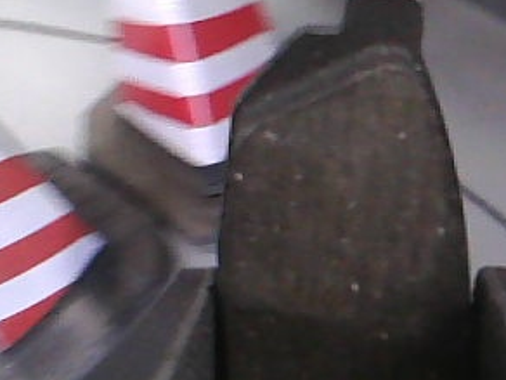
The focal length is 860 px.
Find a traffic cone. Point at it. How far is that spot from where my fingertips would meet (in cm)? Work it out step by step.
Where the fingertips would meet: at (346, 334), depth ≈ 12.0 cm
Traffic cone: at (194, 28), depth ≈ 117.0 cm
Ahead = object depth − fingertip depth = 117.0 − 12.0 = 105.0 cm
Right of the fingertips ≈ -20.6 cm
Down from the fingertips ≈ -15.5 cm
Distance = √(ahead² + right² + down²) = √(105.0² + (-20.6)² + (-15.5)²) = 108.1 cm
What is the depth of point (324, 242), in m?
0.126
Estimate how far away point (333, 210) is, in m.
0.127
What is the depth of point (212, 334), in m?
0.114
